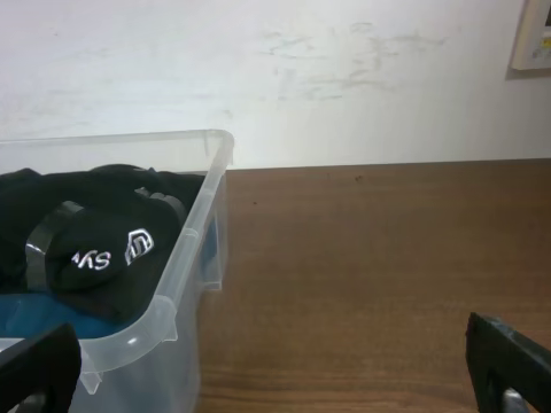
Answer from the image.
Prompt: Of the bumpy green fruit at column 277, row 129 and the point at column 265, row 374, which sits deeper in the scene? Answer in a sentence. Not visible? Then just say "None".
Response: None

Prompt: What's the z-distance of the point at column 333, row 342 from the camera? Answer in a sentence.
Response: The z-distance from the camera to the point at column 333, row 342 is 12.1 in.

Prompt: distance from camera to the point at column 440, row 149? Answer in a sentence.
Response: The distance from the camera to the point at column 440, row 149 is 23.4 in.

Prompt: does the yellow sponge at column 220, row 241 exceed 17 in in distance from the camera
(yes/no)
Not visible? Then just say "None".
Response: None

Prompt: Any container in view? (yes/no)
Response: yes

